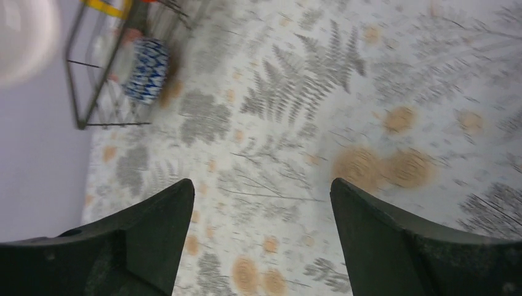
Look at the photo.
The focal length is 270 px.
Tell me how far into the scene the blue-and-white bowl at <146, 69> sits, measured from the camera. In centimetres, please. approx. 40.2 centimetres
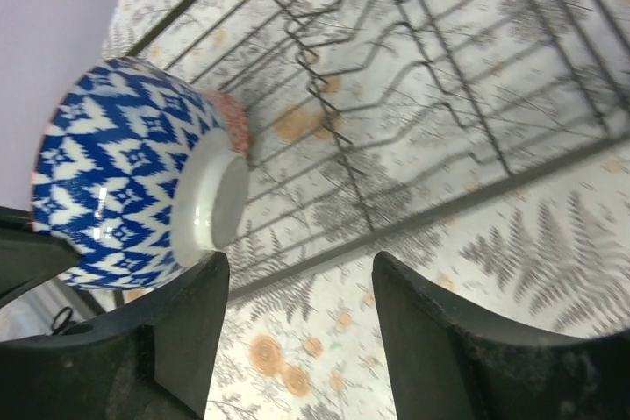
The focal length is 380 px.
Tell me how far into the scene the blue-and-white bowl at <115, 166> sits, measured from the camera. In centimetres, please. approx. 14.1 centimetres
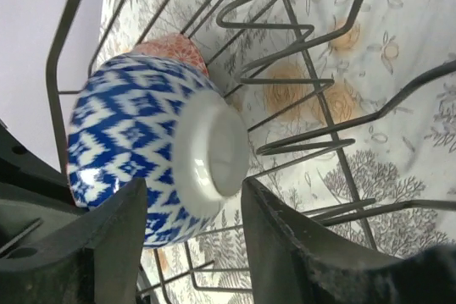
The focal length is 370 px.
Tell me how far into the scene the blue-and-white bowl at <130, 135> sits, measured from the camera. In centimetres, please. approx. 15.2 centimetres
